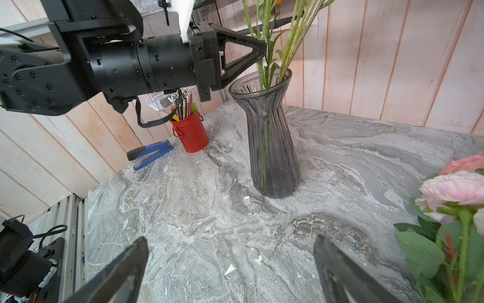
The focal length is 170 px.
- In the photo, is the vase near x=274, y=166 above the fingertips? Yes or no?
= yes
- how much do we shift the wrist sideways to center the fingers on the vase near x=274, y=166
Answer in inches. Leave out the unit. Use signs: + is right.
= 2.7
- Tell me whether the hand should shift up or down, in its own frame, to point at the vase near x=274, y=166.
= down
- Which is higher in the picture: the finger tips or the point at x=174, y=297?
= the finger tips
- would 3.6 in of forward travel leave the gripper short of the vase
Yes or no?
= yes
